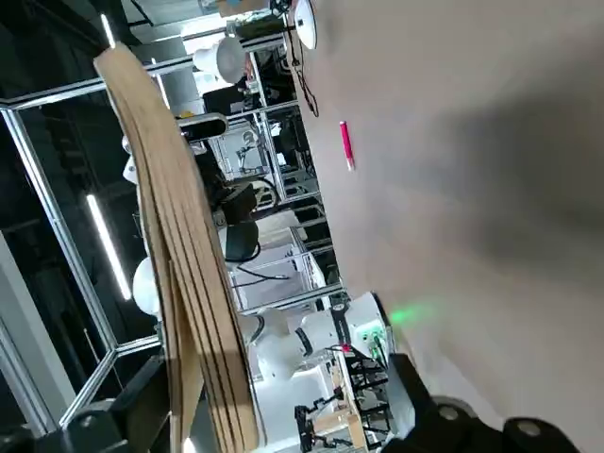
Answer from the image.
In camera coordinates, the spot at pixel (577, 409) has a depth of 36.5 cm.
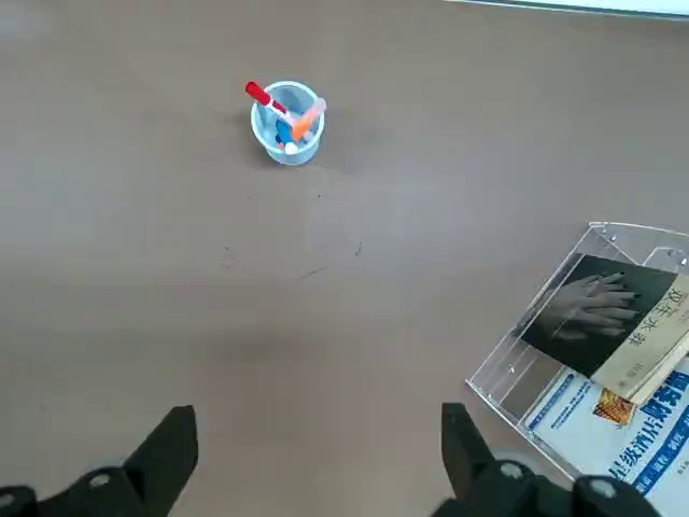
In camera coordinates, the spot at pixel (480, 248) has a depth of 63.5 cm.
